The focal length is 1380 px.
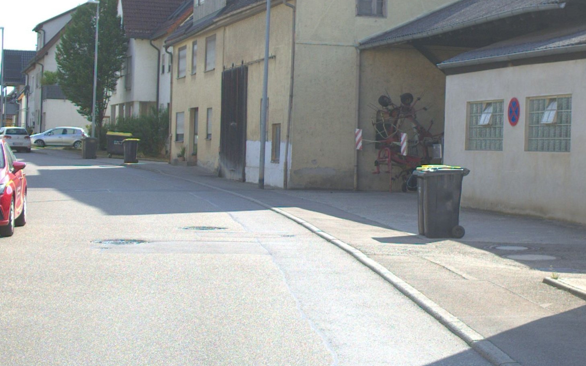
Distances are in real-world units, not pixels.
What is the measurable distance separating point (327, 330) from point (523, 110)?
17161 millimetres

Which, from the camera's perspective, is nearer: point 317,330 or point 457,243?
point 317,330

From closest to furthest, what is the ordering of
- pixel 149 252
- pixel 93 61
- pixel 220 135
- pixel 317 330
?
pixel 317 330 < pixel 149 252 < pixel 220 135 < pixel 93 61

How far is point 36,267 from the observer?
15.8m

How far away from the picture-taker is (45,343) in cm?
1000

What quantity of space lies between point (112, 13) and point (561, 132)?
181 ft

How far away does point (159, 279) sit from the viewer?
14643 millimetres

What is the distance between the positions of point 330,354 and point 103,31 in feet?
230

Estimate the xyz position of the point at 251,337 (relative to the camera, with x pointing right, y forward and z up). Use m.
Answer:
(-0.31, 10.41, -1.16)

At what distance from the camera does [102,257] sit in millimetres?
17066

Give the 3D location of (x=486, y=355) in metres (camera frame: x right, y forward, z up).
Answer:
(1.35, 9.64, -1.19)

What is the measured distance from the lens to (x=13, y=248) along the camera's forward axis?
18439mm

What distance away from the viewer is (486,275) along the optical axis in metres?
15.0

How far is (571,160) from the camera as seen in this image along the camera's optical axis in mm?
25182

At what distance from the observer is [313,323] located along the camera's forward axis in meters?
11.4

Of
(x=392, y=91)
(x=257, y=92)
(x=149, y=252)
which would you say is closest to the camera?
(x=149, y=252)

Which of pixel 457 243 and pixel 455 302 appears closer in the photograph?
pixel 455 302

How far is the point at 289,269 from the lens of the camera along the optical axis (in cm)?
1585

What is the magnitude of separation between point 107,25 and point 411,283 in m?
66.4

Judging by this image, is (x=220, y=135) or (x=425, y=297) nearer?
(x=425, y=297)

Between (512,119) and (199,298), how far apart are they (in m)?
16.3

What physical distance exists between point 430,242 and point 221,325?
920 cm

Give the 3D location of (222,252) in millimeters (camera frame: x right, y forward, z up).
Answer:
(-917, 18081, -905)
